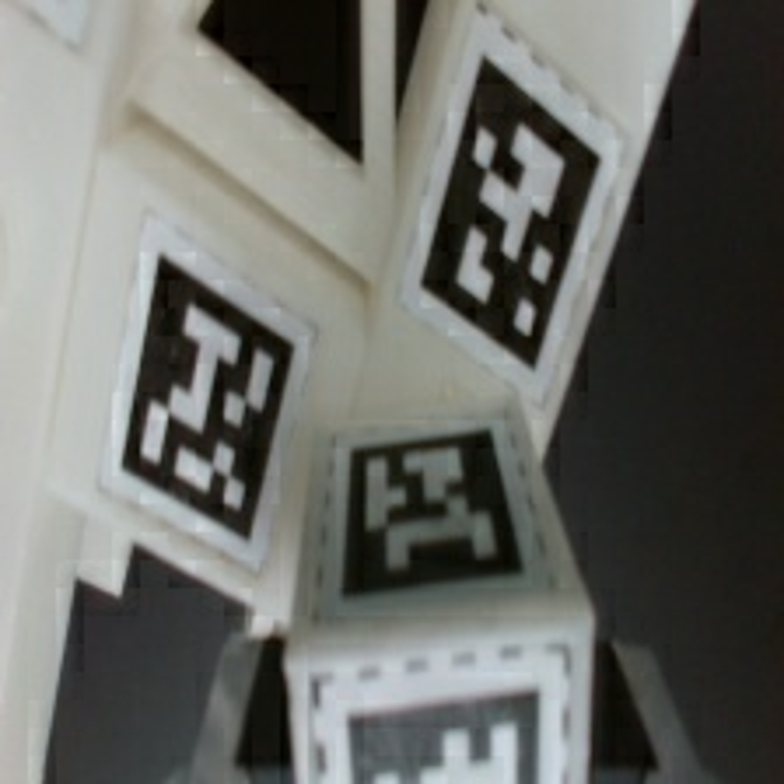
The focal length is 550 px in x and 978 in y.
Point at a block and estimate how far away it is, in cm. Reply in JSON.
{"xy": [446, 621], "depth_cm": 5.8}
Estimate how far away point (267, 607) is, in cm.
9.4
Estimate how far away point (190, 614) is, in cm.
18.5
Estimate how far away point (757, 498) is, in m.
0.166
